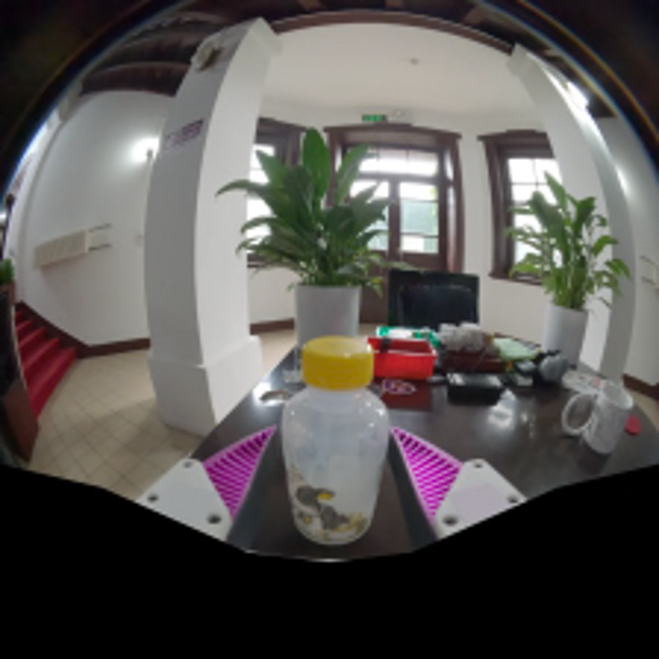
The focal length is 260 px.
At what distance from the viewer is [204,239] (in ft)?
3.48

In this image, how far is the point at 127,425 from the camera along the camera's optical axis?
1.20m

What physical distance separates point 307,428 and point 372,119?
403.5 centimetres

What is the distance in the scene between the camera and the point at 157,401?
4.231 feet

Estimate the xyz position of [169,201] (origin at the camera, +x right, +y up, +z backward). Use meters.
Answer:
(-0.807, 0.636, -0.977)

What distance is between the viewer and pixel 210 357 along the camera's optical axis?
1209 mm

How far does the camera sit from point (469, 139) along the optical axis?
246.9 centimetres

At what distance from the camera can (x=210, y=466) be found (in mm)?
94

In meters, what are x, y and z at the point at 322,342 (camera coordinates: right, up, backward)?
(-0.005, -0.008, -0.148)

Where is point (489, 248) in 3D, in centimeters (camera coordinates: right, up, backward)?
(216.8, 108.9, -288.8)

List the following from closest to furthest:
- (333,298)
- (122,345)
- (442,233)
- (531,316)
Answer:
(333,298) < (122,345) < (531,316) < (442,233)

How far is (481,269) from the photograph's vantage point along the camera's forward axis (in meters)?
3.00

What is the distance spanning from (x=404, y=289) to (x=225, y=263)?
35.81 inches

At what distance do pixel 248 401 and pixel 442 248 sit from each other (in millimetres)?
3669

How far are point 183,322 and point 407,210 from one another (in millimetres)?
3356

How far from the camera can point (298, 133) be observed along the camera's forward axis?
2.93 meters

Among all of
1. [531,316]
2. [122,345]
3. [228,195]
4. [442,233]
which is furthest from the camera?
[442,233]

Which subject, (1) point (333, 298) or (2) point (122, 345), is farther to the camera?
(2) point (122, 345)

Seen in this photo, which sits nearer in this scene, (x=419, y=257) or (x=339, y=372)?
(x=339, y=372)

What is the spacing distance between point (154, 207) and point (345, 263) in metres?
1.16

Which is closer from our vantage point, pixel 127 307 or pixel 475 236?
pixel 127 307

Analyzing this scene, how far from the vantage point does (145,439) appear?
3.668ft

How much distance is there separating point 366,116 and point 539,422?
402.3cm
